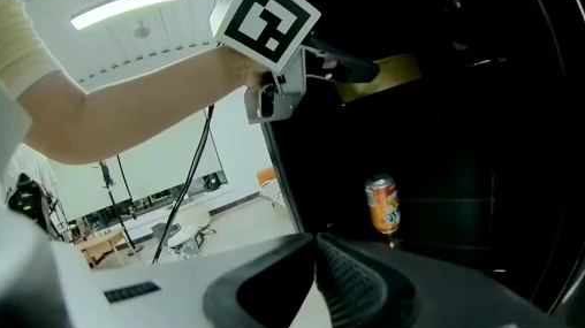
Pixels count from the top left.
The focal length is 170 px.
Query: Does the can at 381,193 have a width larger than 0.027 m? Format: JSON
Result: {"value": true}
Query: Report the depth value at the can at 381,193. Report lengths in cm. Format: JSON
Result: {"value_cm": 32}
